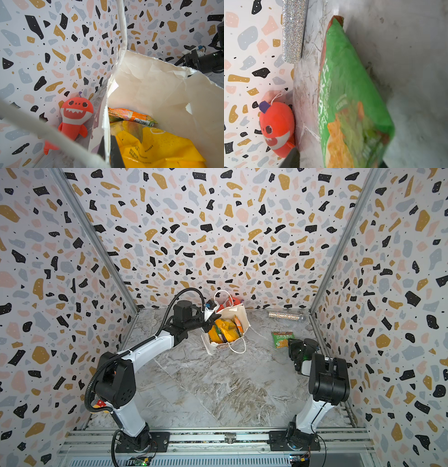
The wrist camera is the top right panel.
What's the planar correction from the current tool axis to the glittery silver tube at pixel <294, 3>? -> 57 mm left, 65 mm up.
